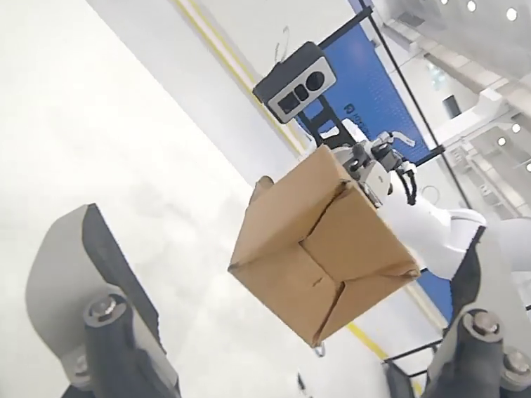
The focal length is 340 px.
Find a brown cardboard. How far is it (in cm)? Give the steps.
Pixel: (315, 252)
Edges: (252, 293), (371, 204)
Span in the image = √((371 - 252)² + (293 - 204)²) = 149 px
True span ≈ 8.5 cm
Depth = focal length × true span / span in the image = 340 × 8.5 / 149 = 19.4 cm
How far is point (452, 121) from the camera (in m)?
6.30
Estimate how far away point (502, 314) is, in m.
0.09
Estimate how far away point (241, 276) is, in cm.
19.3
